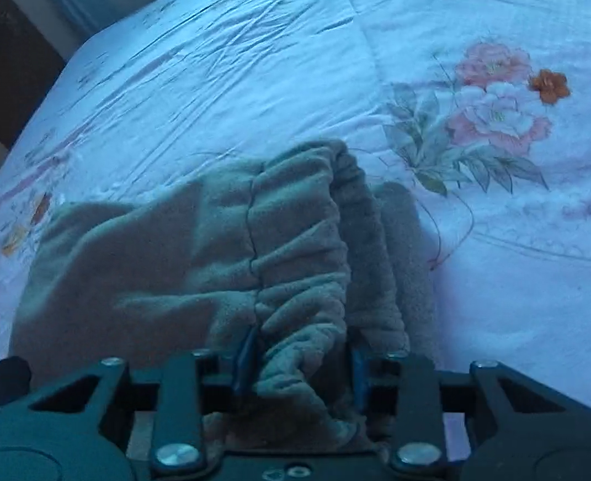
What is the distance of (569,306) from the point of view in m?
0.149

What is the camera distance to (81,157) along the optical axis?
21.69 inches

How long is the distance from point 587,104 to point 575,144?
0.037 metres

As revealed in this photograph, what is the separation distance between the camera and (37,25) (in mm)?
1547

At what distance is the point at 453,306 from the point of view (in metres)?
0.178

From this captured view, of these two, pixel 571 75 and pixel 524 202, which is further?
pixel 571 75

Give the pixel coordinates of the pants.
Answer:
(178, 252)

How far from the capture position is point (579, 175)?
0.582 feet

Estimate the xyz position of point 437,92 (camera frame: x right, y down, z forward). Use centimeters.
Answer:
(9.8, -10.2, 26.1)

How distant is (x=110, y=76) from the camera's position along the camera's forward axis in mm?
764

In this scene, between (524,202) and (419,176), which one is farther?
(419,176)

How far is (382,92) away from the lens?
0.287m

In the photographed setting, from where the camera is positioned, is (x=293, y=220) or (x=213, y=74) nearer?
(x=293, y=220)

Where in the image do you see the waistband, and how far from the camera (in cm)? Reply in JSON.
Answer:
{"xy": [310, 252], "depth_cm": 14.0}

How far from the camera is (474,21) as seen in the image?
289mm

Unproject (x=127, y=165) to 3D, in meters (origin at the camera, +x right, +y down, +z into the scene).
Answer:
(-0.190, -0.085, 0.434)

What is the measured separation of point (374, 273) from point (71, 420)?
0.360ft

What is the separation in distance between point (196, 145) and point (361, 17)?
21.3 cm

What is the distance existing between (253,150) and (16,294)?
362mm
